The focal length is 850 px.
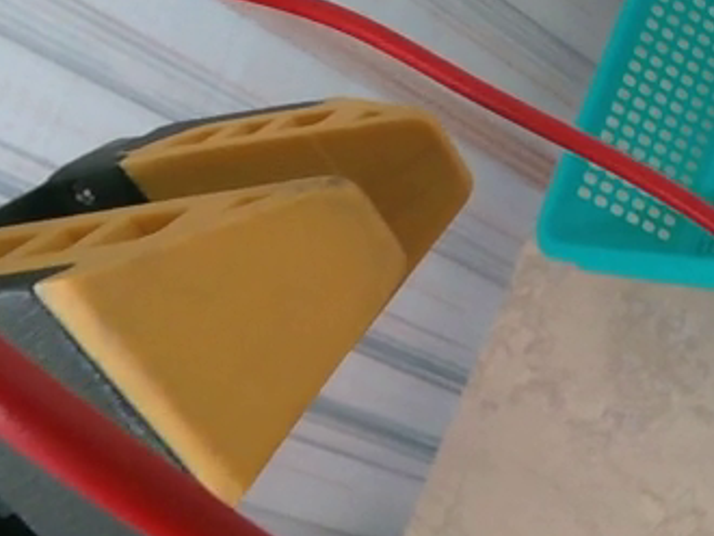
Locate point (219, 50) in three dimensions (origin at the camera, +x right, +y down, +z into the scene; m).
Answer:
(-0.109, -0.174, 0.723)

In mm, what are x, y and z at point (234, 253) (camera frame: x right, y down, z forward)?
(-14, -1, 105)

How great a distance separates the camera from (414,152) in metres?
0.145

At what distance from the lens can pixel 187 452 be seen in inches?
4.05

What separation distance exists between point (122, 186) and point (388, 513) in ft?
2.333

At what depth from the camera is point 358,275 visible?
0.110 metres

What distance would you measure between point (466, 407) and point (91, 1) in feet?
1.450

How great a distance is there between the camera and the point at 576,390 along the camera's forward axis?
63.2cm

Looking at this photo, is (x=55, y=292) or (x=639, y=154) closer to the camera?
(x=55, y=292)

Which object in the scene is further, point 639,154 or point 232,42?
point 232,42

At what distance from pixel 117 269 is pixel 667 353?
526mm

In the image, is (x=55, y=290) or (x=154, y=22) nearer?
(x=55, y=290)

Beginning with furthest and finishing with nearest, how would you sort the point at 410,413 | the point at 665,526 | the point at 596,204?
the point at 410,413 → the point at 596,204 → the point at 665,526

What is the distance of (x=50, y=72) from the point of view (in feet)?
2.227

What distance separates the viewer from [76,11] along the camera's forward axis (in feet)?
2.234

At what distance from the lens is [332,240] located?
109 mm

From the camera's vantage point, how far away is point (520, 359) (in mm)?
708

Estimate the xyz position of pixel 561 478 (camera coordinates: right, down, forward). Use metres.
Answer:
(0.151, 0.156, 0.607)

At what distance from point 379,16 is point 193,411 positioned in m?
0.709

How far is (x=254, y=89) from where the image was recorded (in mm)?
737

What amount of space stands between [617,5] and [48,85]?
0.541 m

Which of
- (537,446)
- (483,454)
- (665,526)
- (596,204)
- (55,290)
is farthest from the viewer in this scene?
(483,454)

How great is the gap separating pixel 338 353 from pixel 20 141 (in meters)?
0.627
